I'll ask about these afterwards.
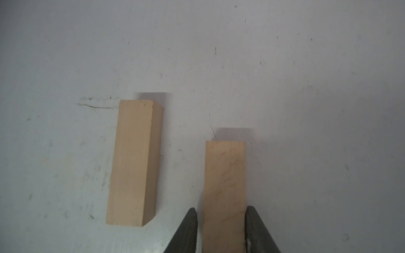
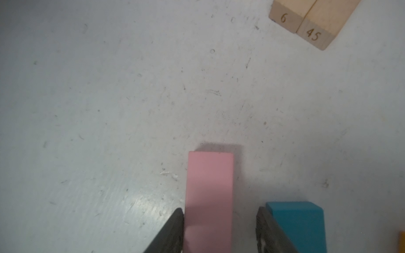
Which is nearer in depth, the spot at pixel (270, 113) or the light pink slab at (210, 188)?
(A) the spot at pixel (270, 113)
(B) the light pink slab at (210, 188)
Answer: B
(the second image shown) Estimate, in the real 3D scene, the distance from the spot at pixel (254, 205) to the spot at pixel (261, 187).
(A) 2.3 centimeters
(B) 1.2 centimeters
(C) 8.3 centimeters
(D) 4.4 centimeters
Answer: B
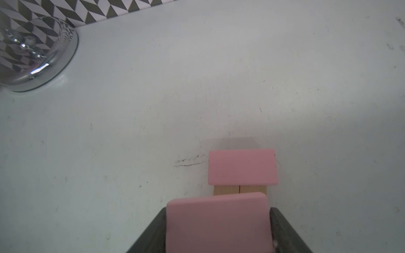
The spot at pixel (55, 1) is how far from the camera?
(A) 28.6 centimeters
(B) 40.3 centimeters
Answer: A
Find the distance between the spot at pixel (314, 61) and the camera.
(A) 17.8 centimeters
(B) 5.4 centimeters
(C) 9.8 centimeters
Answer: A
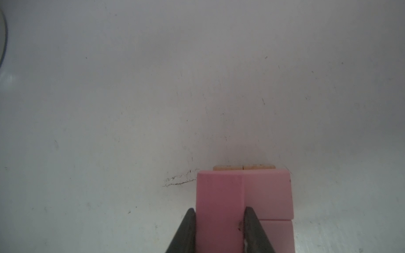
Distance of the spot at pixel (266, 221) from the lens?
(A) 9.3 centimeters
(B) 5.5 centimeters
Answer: A
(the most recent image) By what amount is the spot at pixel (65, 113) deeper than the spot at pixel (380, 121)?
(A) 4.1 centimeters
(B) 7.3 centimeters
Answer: B
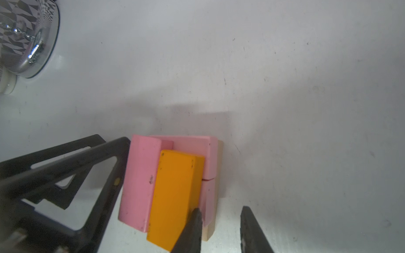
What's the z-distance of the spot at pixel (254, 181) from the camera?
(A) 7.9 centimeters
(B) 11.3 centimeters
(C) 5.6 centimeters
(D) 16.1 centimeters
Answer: B
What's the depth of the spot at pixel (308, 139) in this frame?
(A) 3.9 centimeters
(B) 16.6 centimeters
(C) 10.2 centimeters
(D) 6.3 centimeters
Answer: C
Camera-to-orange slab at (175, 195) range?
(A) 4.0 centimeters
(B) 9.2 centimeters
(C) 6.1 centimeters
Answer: B
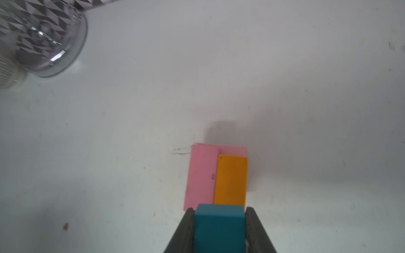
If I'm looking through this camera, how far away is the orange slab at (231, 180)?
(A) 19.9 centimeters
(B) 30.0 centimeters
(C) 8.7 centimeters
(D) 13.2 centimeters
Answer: D
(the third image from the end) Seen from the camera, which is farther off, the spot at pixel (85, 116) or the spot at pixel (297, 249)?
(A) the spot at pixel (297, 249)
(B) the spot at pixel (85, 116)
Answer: B
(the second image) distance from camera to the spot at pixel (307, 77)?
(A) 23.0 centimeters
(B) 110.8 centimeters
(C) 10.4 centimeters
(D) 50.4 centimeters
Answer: C
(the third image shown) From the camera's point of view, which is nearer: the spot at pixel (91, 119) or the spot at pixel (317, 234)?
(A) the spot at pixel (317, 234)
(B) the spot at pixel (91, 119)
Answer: A
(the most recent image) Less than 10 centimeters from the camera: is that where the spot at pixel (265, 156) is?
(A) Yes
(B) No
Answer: B
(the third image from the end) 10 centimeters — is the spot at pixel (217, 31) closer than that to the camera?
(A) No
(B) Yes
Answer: A
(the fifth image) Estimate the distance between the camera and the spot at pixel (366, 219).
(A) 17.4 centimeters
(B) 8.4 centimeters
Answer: B
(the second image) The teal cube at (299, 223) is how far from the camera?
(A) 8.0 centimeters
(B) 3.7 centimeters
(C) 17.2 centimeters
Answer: A
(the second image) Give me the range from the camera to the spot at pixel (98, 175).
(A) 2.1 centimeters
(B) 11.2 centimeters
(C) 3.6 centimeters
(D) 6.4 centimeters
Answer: B
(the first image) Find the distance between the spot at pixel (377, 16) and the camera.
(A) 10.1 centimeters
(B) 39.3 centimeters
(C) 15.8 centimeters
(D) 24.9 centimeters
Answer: A
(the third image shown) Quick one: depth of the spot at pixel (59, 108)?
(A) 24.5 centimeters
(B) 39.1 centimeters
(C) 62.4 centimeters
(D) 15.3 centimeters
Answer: A
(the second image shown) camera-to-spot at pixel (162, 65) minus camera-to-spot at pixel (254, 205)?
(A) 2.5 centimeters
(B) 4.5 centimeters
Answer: A
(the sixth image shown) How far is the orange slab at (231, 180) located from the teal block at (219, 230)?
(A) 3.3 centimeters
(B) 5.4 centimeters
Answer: B
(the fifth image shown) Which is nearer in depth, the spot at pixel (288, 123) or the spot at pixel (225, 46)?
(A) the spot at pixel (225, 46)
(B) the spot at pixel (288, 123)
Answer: B
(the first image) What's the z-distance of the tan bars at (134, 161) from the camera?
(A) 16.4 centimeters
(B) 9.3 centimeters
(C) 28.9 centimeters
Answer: B
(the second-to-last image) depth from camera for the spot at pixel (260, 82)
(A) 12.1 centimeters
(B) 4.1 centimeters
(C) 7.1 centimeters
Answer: A
